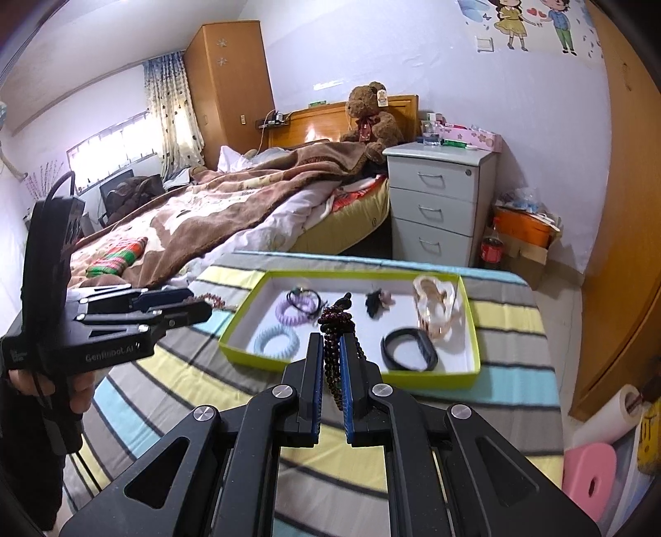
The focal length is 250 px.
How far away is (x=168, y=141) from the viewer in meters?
2.002

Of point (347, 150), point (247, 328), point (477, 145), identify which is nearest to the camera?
point (247, 328)

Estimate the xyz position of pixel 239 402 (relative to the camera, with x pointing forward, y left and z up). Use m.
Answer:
(0.238, 0.096, -0.134)

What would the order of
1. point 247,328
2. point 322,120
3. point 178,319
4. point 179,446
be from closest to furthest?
point 179,446, point 178,319, point 247,328, point 322,120

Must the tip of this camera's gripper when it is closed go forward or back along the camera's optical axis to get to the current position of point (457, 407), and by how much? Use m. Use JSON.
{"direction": "back", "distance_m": 0.063}

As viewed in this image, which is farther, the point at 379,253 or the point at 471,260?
the point at 379,253

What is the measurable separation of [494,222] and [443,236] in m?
0.243

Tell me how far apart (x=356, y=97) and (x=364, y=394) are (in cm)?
133.4

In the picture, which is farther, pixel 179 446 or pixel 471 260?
pixel 471 260

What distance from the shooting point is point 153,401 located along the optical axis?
0.237m

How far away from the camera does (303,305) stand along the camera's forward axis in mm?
350

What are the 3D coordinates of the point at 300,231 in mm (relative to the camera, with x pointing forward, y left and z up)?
(835, 92, 153)

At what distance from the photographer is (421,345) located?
0.255 metres

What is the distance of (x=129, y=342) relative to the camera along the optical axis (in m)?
0.109

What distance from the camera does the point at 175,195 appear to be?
165.3 cm

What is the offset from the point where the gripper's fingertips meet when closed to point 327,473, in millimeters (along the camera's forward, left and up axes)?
(41, 2, -131)

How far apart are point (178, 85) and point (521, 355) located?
317.5cm

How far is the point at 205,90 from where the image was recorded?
1.664 meters

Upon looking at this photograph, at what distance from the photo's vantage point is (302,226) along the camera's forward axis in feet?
2.834

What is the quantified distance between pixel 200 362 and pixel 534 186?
1432 mm

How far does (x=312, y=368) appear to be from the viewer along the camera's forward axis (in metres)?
0.092

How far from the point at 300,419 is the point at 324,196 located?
0.956 metres

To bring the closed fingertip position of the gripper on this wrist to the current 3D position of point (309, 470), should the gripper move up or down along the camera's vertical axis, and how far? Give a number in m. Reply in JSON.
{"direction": "down", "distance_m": 0.131}

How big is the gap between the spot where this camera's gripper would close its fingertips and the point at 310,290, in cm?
23.4

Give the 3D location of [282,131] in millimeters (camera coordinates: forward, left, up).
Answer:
(1909, 396, 1261)

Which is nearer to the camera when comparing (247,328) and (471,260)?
(247,328)

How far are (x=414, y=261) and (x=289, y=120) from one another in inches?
61.56
